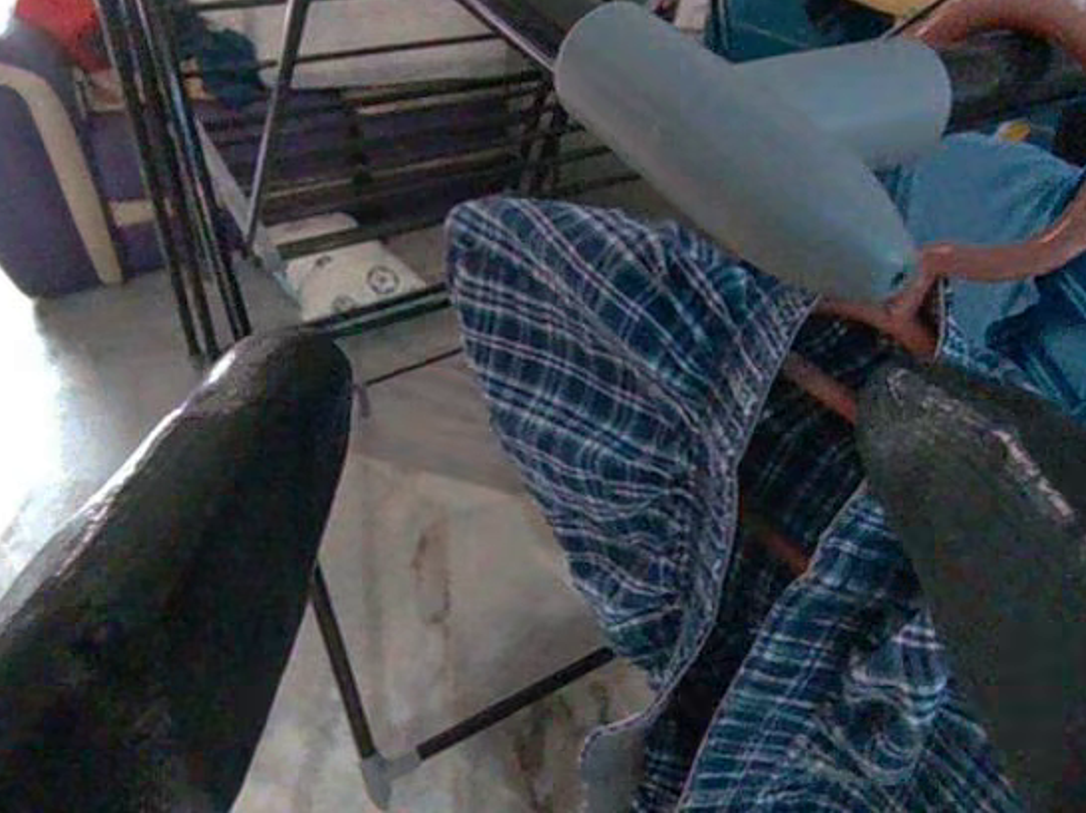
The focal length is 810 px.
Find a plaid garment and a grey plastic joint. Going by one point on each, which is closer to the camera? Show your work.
Plaid garment: at (625, 346), depth ≈ 28.6 cm
Grey plastic joint: at (758, 175), depth ≈ 11.5 cm
Depths: 11.5 < 28.6
Answer: grey plastic joint
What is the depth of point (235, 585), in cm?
6.8
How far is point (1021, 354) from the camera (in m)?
0.348
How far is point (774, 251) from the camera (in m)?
0.115
